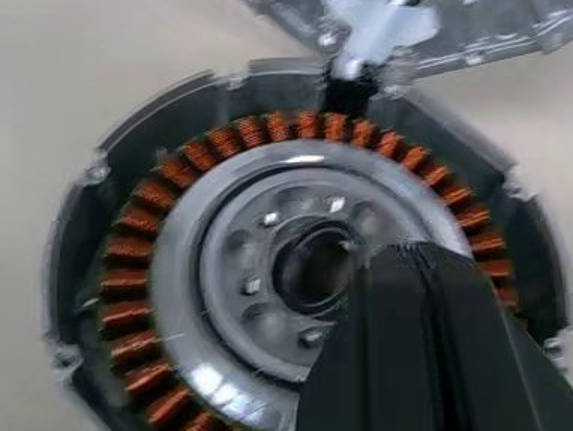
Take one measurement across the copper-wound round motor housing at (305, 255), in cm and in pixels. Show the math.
Real span ~ 8.8 cm
Edge pixels: (92, 412), (475, 132)
Span in the image = sqrt((475 - 92)**2 + (412 - 132)**2) = 474 px
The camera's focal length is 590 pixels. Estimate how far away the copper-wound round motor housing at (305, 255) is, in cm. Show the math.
Distance = focal length * real span / span in the image = 590 * 8.8 / 474 = 11.0 cm
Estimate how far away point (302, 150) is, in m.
0.121
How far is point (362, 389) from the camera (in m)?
0.062
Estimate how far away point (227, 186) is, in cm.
11.3
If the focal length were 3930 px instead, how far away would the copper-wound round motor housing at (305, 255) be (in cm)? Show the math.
Distance = focal length * real span / span in the image = 3930 * 8.8 / 474 = 73.0 cm
